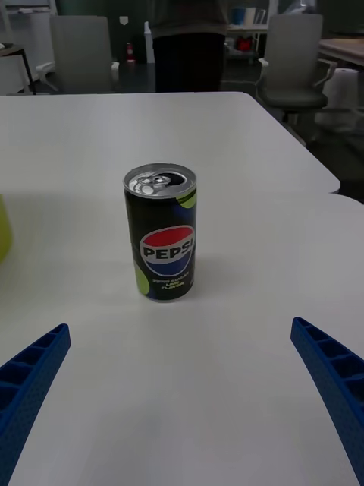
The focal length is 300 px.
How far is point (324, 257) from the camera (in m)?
0.29
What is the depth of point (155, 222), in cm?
20.2
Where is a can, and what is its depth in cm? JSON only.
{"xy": [161, 209], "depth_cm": 19.6}
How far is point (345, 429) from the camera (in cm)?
9.1
